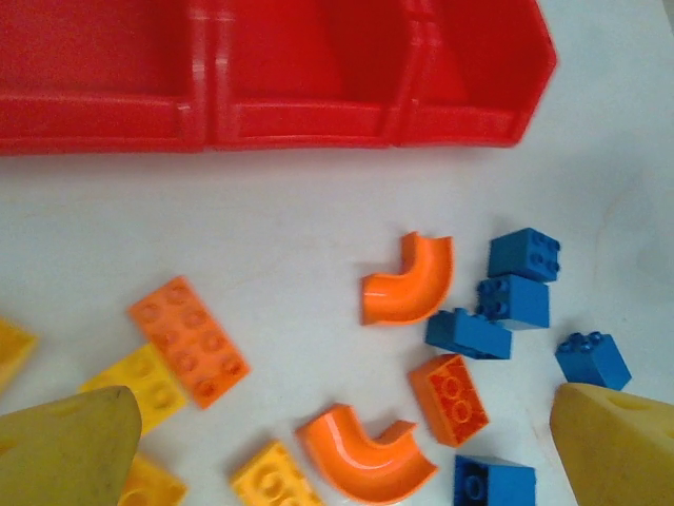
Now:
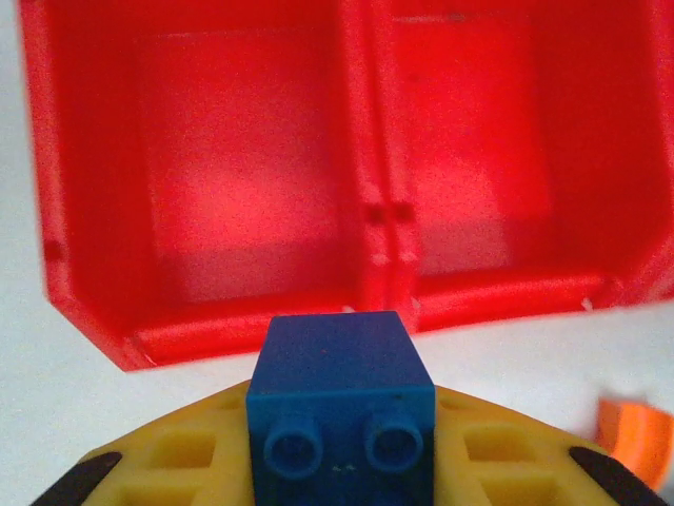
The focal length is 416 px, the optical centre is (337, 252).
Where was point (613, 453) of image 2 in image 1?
[413, 270]
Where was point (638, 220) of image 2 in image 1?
[393, 55]
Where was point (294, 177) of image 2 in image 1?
[118, 32]
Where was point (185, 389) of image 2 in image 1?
out of view
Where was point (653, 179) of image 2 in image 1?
[395, 21]
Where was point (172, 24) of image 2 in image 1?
out of view
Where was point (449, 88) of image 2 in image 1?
out of view
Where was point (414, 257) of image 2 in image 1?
[226, 23]
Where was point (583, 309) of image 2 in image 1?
[372, 142]
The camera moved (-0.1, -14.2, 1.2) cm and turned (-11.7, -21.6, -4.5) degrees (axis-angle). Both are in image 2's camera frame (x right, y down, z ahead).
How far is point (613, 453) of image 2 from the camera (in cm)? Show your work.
Same point in image 1: (413, 270)
Lens distortion: small
Corrected for the turn = (413, 270) rotated by (11.7, 21.6, 4.5) degrees = (601, 193)
Disparity in y = 193 - 453 = -260 px
Pixels from centre = 193 - 252 = -59 px
Depth = (focal length × move down - pixels from centre × move ahead) / disparity = (416 × (-14.2) - (-59) × 1.2) / (-260) = (-5907.2 - (-70.8)) / (-260) = -5836.4 / (-260) = 22.4 cm
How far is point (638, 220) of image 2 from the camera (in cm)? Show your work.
Same point in image 1: (393, 55)
Lens distortion: small
Corrected for the turn = (393, 55) rotated by (11.7, 21.6, 4.5) degrees = (619, -93)
Disparity in y = -93 - 220 = -313 px
Pixels from centre = -93 - 252 = -345 px
Depth = (focal length × move down - pixels from centre × move ahead) / disparity = (416 × (-14.2) - (-345) × 1.2) / (-313) = (-5907.2 - (-414)) / (-313) = -5493.2 / (-313) = 17.6 cm
